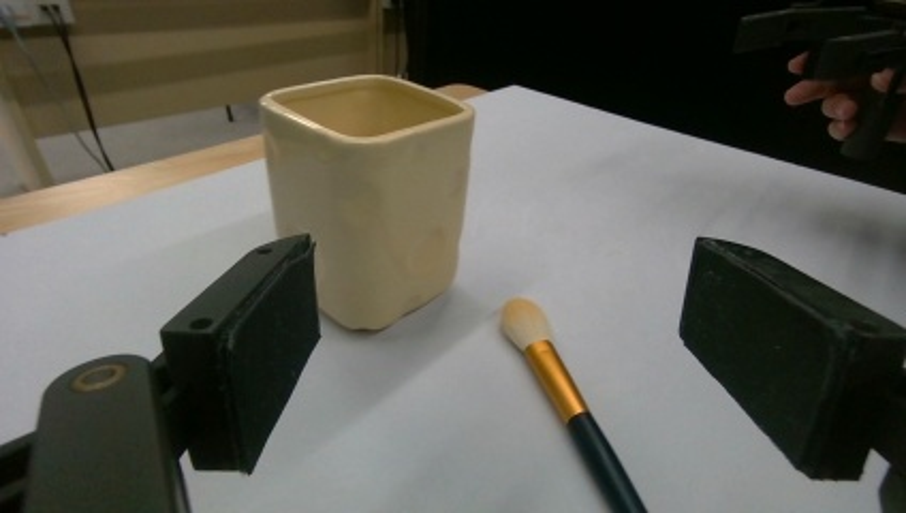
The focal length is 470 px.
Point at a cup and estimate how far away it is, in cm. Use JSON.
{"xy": [364, 125], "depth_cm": 27.0}
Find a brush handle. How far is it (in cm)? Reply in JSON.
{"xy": [590, 439], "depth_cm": 19.6}
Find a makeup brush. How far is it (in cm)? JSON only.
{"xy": [524, 319], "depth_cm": 25.1}
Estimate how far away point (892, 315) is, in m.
0.300
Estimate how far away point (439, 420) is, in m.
0.213
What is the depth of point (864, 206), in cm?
42.6
